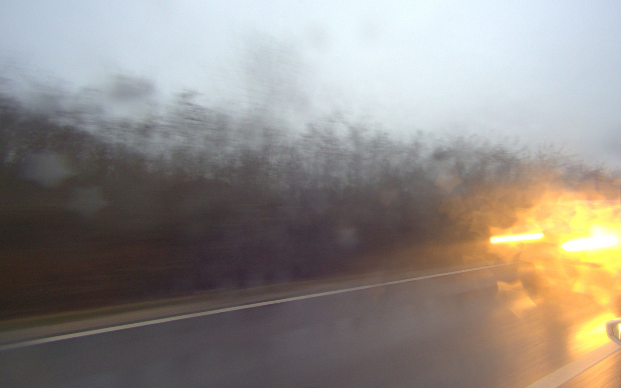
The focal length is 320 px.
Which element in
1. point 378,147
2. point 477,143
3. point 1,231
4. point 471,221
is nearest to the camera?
point 1,231

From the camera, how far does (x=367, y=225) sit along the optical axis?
39.4ft

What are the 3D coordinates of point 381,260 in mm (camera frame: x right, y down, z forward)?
(2531, 2288, 11790)

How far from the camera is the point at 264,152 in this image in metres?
9.71

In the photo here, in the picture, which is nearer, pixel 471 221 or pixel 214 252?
pixel 214 252

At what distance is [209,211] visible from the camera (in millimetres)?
9120

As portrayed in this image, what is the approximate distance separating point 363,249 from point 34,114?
16.2 metres

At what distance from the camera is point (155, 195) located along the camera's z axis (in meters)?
10.3

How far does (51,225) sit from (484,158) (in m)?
35.3

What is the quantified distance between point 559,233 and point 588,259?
27.8 inches

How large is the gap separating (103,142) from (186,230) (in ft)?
44.8

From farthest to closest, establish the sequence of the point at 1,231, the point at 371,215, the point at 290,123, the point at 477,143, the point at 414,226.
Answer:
the point at 477,143, the point at 414,226, the point at 371,215, the point at 290,123, the point at 1,231

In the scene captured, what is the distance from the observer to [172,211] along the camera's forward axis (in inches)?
336

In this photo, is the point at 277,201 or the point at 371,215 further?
the point at 371,215

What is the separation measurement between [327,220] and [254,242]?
9.31ft

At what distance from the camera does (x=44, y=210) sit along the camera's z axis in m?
7.12

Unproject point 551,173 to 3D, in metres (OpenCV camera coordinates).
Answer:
(26.63, -2.41, 35.53)

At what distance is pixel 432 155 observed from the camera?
92.2 ft

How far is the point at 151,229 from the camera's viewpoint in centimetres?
831

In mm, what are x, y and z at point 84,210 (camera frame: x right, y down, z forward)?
(-5490, 321, 7666)

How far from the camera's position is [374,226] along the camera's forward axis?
12.2 m

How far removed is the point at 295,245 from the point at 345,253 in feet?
6.47

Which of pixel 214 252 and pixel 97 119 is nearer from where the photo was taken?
pixel 214 252
